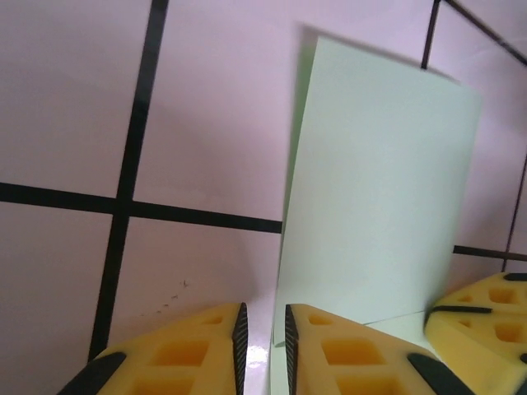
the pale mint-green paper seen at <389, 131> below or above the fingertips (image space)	above
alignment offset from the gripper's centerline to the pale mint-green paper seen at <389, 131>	5 cm to the right; 4 cm up
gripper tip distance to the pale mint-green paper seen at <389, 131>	8 cm
